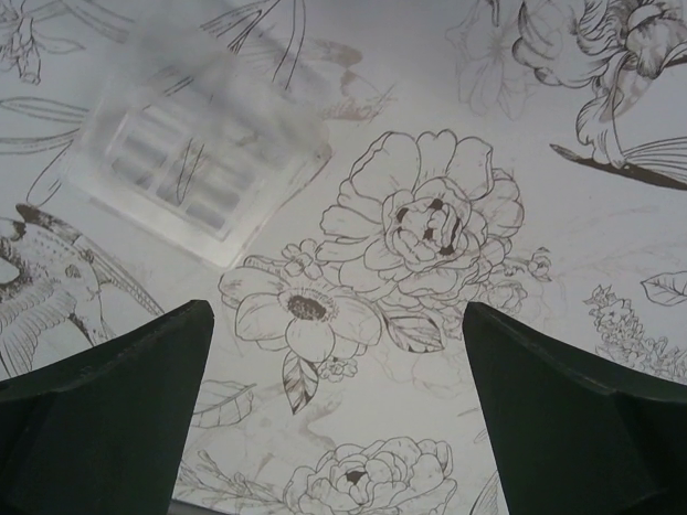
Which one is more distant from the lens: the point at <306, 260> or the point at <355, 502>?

point at <355, 502>

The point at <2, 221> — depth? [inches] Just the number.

8.1

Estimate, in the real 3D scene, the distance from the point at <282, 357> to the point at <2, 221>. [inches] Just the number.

6.3

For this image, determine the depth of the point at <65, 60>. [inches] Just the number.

7.1

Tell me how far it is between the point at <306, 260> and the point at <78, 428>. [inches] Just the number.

6.5

